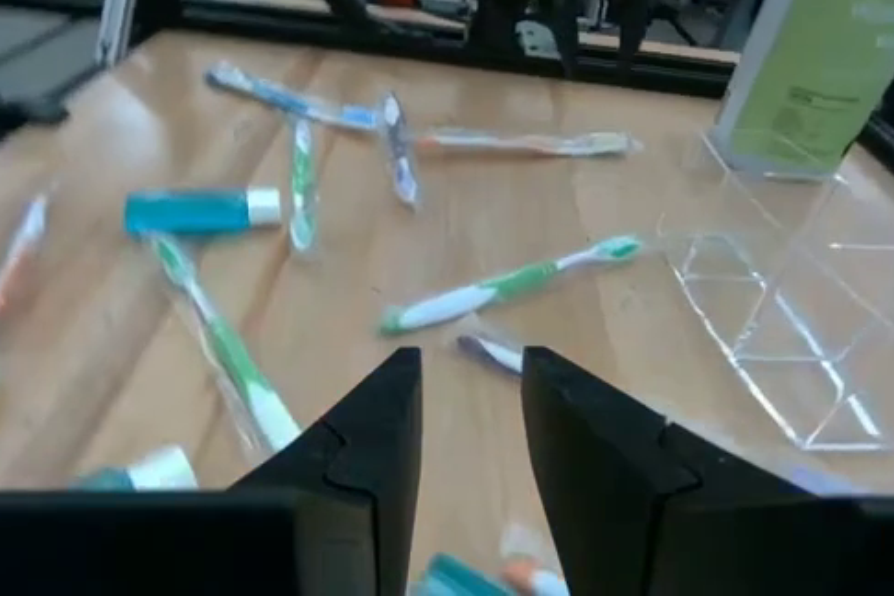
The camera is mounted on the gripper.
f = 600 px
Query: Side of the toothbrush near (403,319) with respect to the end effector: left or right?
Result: left
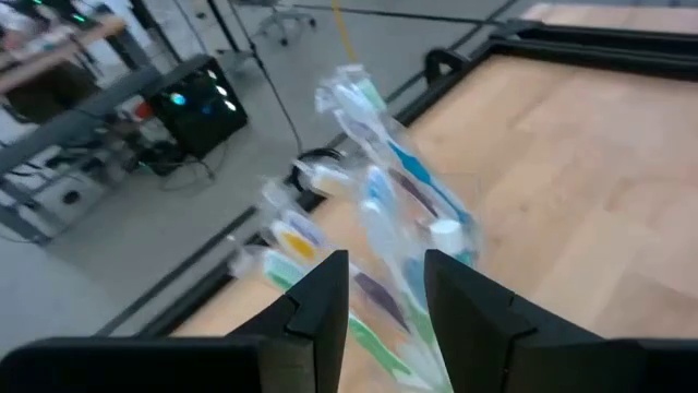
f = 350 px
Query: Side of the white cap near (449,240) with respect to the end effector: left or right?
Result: right
